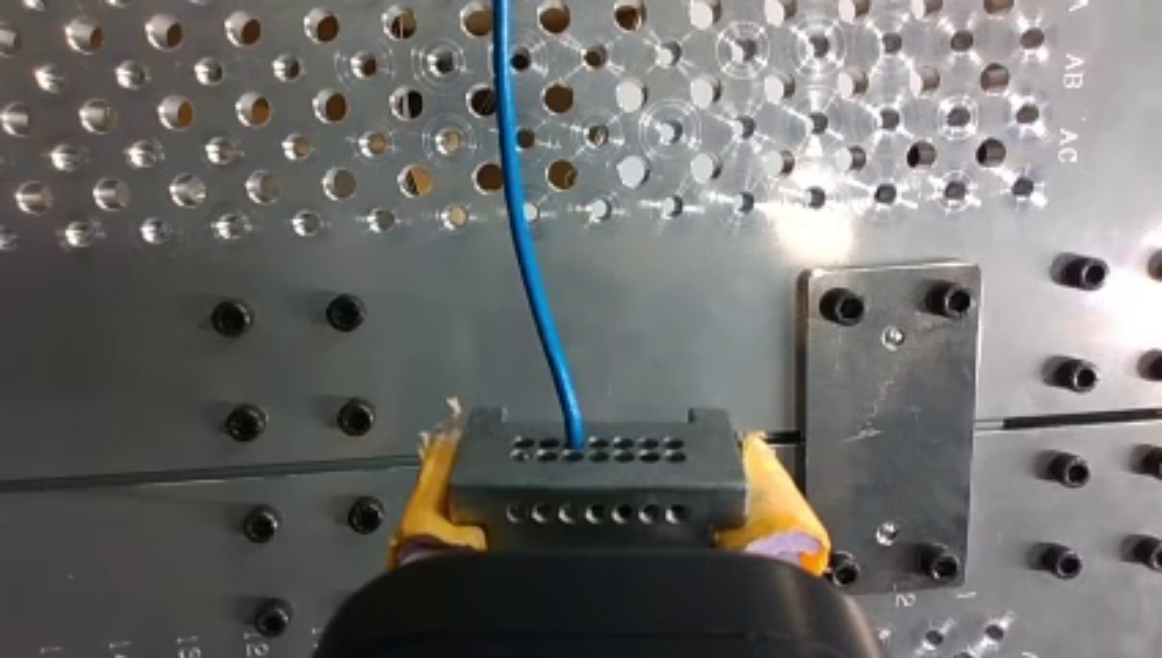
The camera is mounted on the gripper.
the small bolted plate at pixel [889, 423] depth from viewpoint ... 9.6 inches
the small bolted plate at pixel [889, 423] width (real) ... 2.0 inches
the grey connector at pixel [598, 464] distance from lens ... 4.6 inches
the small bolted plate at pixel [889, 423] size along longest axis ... 3.9 inches
